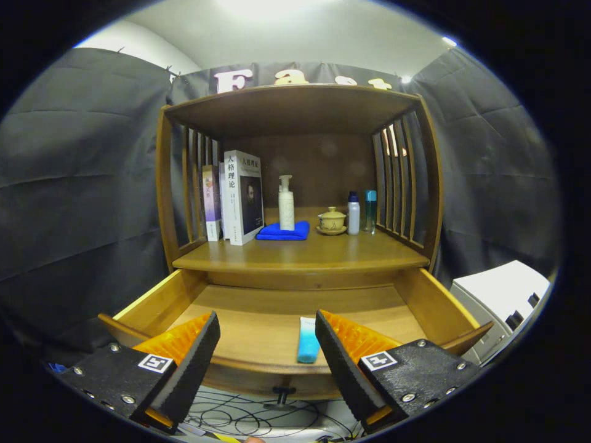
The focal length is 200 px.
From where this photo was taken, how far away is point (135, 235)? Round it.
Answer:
76 centimetres
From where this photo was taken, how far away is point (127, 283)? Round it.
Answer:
68 centimetres
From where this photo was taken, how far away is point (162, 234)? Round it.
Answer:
34 centimetres
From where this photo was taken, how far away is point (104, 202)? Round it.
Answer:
60 centimetres
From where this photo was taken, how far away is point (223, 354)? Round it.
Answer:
24 centimetres
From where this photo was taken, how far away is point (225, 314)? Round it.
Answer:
34 centimetres
